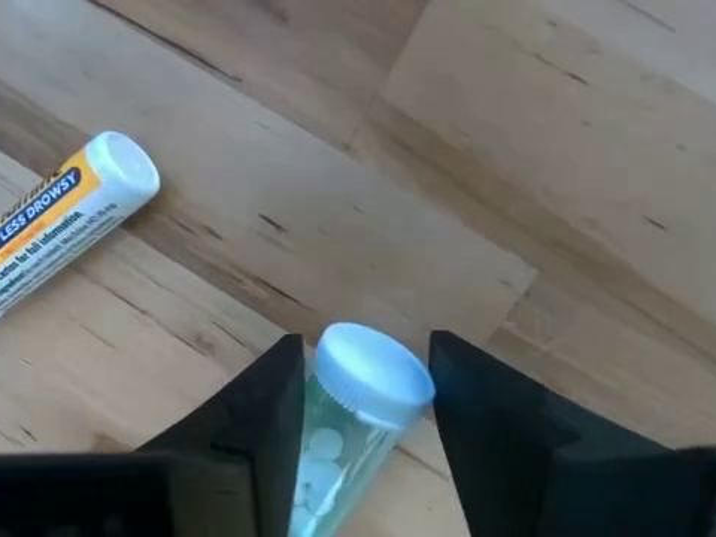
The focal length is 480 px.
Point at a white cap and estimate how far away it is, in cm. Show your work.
Location: (372, 373)
Edge pixels: (322, 336), (421, 413)
Size in the image = √((421 − 322)² + (413 − 336)²) = 125 px
Actual size ≈ 2.5 cm
Depth = focal length × actual size ÷ size in the image = 480 × 2.5 ÷ 125 = 9.6 cm
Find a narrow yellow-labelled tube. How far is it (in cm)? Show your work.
Location: (103, 184)
Edge pixels: (6, 212), (56, 271)
Size in the image = √((56 − 6)² + (271 − 212)²) = 77 px
Actual size ≈ 1.7 cm
Depth = focal length × actual size ÷ size in the image = 480 × 1.7 ÷ 77 = 10.6 cm
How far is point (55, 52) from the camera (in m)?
0.11
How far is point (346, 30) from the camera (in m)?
0.10
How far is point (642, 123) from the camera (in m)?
0.09
